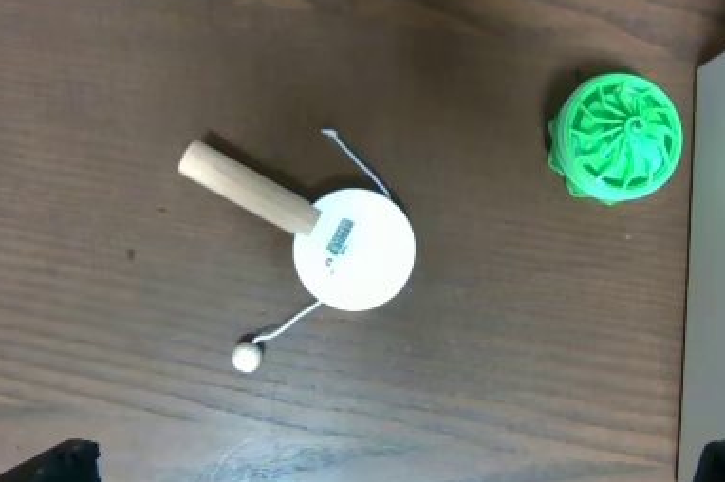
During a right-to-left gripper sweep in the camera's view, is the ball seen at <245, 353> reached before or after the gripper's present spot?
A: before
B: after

B

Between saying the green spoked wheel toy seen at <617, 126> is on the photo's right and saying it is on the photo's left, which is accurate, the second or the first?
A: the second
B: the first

B

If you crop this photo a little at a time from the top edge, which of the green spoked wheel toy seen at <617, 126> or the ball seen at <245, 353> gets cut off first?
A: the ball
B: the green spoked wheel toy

B

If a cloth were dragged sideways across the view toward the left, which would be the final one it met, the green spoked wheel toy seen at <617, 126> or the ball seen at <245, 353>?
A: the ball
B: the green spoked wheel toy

A

